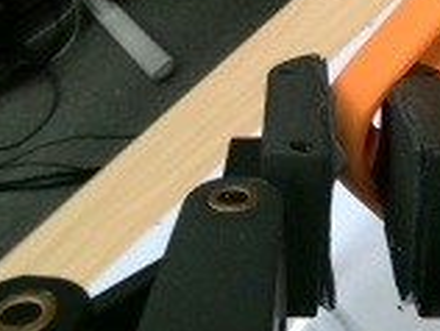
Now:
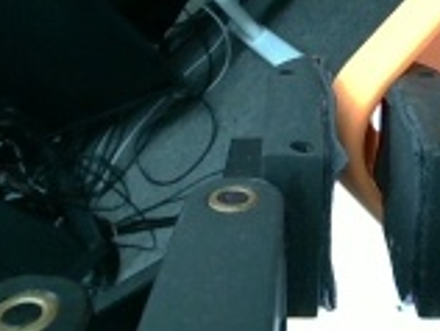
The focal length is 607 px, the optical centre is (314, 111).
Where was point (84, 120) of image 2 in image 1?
out of view
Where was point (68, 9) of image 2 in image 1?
out of view
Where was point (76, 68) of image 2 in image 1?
out of view
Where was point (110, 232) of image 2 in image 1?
out of view
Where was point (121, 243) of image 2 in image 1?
out of view
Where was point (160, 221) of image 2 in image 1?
out of view
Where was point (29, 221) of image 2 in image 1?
out of view
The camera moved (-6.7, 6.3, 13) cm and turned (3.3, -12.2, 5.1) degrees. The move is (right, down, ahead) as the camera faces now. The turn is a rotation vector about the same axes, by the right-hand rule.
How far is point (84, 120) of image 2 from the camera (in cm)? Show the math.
Match in image 1: out of view, so can't triangulate
Depth ≈ 168.7 cm
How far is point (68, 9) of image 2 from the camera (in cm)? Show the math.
Match in image 1: out of view, so can't triangulate
Depth ≈ 139.9 cm
